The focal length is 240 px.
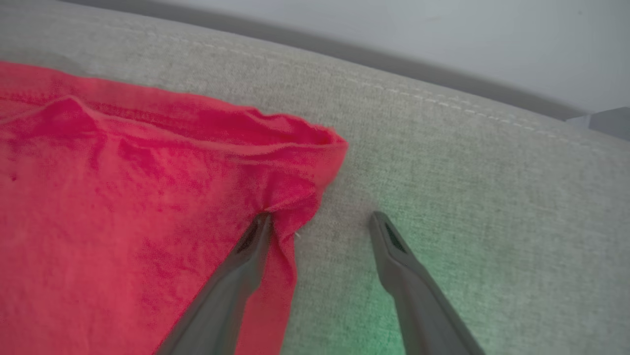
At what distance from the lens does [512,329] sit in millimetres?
116

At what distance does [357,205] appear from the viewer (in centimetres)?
12.6

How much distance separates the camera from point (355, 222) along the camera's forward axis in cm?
12.5
